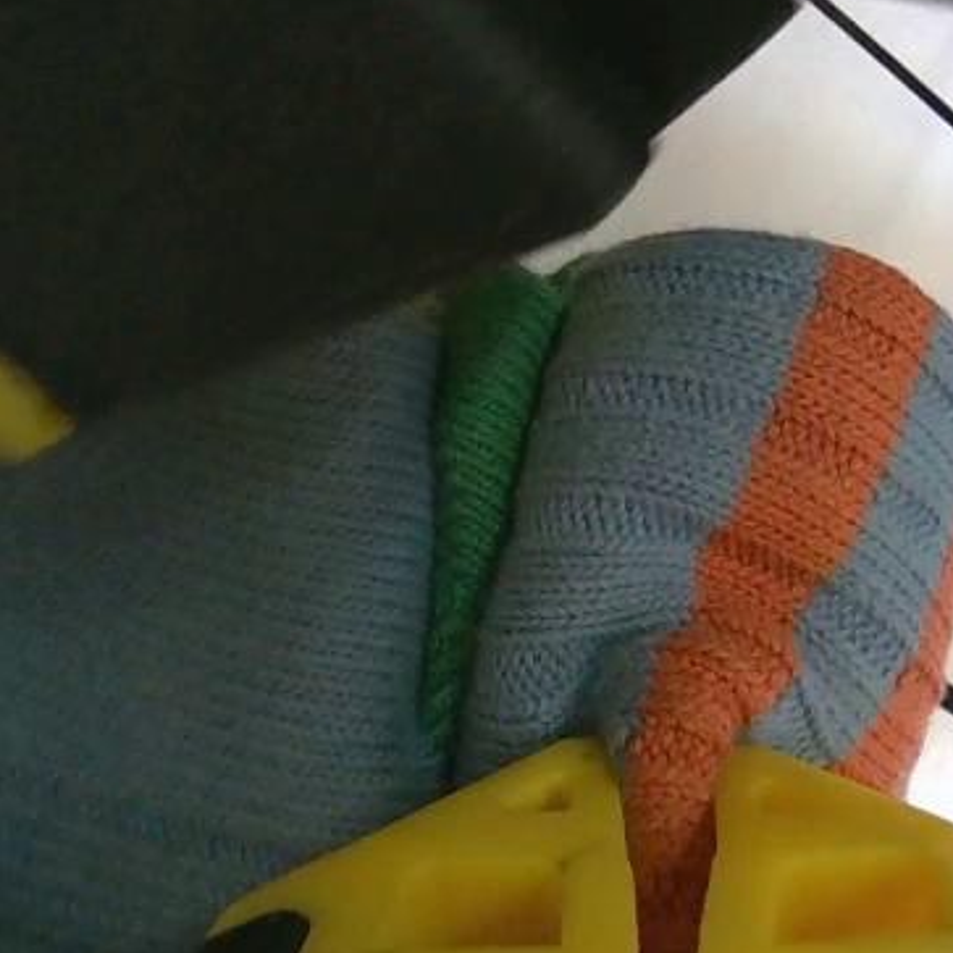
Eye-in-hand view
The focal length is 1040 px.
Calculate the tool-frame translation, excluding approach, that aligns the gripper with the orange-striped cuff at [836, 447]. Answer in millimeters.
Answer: right: 17, up: 30
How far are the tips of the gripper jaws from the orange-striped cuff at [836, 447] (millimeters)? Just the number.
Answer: 37
